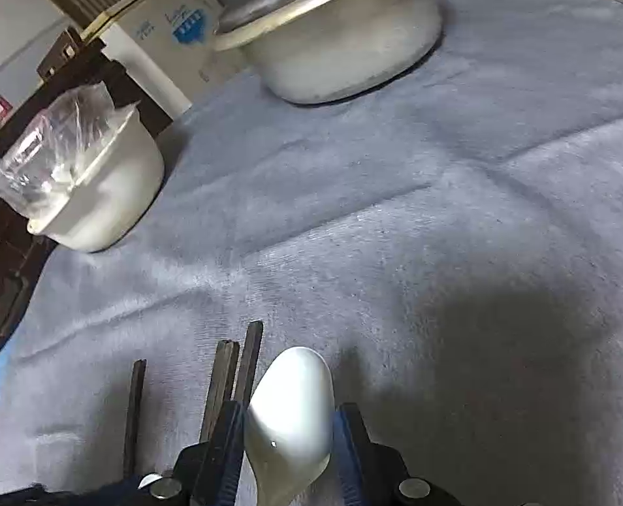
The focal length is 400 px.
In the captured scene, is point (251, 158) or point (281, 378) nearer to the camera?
point (281, 378)

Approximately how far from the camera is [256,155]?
333 millimetres

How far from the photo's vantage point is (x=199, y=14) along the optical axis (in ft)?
6.05

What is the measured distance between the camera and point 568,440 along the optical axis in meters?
0.11

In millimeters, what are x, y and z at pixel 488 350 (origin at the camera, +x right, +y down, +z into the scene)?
(69, 36, 142)

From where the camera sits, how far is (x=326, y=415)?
116 millimetres

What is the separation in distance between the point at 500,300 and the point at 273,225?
152 millimetres

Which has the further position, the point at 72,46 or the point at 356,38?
the point at 72,46

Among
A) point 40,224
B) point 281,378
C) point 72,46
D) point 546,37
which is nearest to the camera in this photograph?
point 281,378

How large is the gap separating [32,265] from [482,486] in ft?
2.07

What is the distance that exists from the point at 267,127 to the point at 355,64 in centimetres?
10.9

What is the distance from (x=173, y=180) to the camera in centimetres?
40.3

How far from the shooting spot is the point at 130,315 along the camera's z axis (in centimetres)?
28.9

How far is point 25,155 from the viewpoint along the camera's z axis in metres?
0.31

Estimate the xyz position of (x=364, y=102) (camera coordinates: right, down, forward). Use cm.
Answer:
(4.2, -11.8, 29.8)

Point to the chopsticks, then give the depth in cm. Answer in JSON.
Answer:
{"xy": [231, 382], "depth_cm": 19.5}

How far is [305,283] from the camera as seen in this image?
213 mm

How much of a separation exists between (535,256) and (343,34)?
0.20 m
